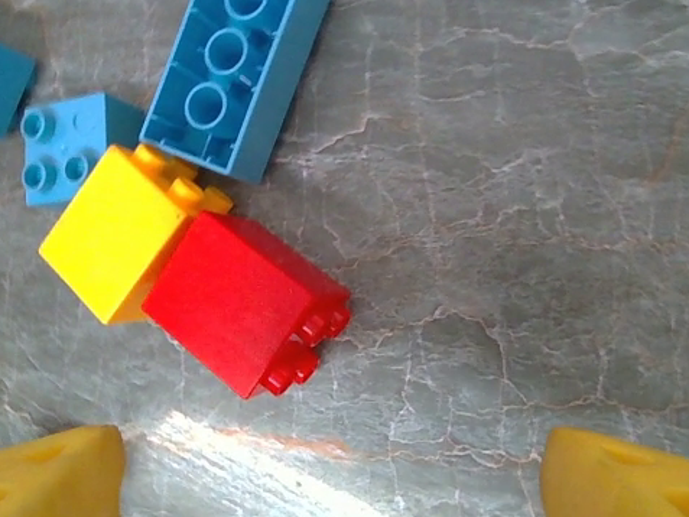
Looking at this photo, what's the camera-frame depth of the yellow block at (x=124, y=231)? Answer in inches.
Somewhere near 6 inches.
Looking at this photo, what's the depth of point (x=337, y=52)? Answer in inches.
Somewhere near 7 inches.
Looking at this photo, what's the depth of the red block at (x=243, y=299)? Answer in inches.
Somewhere near 5 inches.
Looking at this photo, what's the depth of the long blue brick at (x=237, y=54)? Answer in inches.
Somewhere near 6 inches.
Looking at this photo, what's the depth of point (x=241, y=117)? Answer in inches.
Somewhere near 6 inches.
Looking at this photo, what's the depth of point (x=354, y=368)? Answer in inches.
Somewhere near 6 inches.
